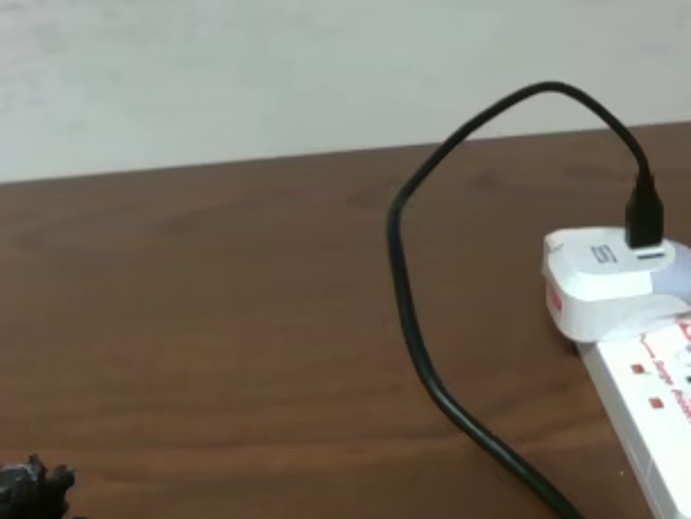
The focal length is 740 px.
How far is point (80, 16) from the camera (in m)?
0.550
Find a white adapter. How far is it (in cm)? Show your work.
Pixel: (617, 286)
Edges: (619, 230), (627, 336)
Size in pixels = √((627 - 619)² + (336 - 230)²) = 106 px
Physical size ≈ 5.1 cm
Distance from the camera = focal length × physical size / size in pixels = 740 × 5.1 / 106 = 35.6 cm
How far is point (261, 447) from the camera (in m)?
0.334
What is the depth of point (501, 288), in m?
0.425
